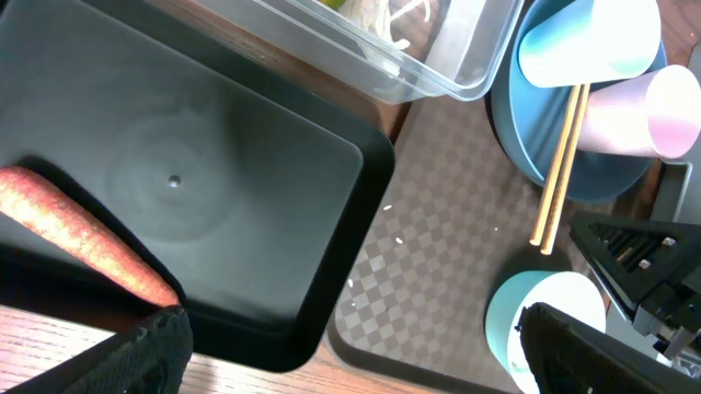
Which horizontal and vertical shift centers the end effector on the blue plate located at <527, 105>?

Right 17.1 centimeters; up 0.1 centimeters

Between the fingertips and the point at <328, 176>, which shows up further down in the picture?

The fingertips

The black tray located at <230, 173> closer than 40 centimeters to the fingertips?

Yes

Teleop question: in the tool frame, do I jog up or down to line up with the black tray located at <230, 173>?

Down

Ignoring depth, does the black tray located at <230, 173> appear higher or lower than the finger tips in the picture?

Higher

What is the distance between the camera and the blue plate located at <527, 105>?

34.7 centimeters

